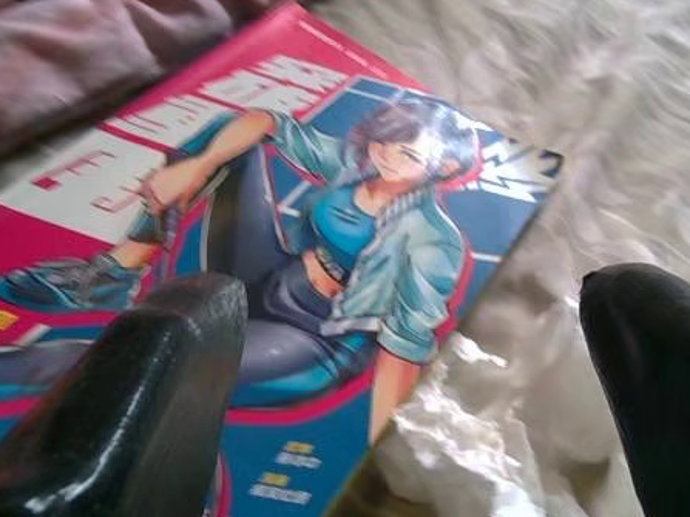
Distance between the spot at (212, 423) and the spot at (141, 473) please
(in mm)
They're about 23 mm apart.
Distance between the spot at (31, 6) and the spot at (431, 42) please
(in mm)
They're about 173 mm apart.
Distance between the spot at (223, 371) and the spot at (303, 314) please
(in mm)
They're about 113 mm apart.
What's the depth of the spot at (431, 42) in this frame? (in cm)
It's about 30.3 cm away.
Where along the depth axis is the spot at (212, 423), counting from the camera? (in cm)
About 8.4 cm from the camera.
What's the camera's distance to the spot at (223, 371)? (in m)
I'd estimate 0.089 m.
